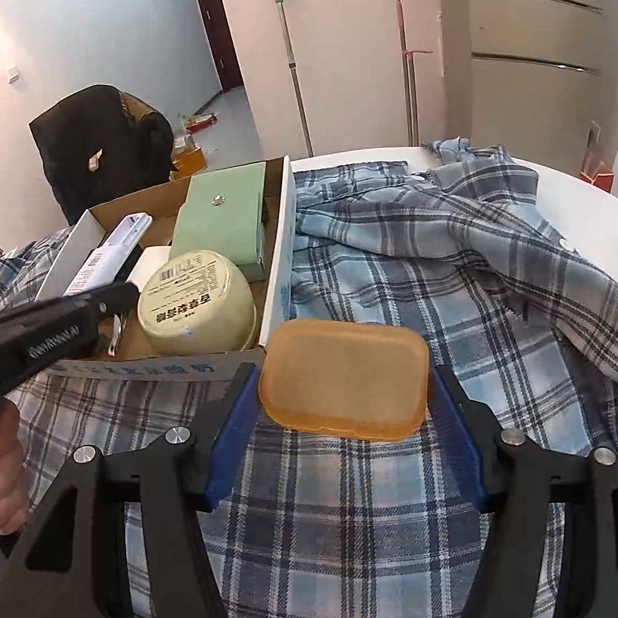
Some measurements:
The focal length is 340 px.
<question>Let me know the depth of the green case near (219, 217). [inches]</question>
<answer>Around 9.2 inches.</answer>
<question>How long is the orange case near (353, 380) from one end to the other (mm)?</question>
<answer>around 58 millimetres</answer>
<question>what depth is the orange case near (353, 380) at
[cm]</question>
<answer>11.1 centimetres or so.</answer>
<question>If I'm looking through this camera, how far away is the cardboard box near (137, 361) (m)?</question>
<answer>0.163 metres.</answer>
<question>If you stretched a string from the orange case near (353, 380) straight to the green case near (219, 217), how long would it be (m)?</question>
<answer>0.175 metres or so.</answer>
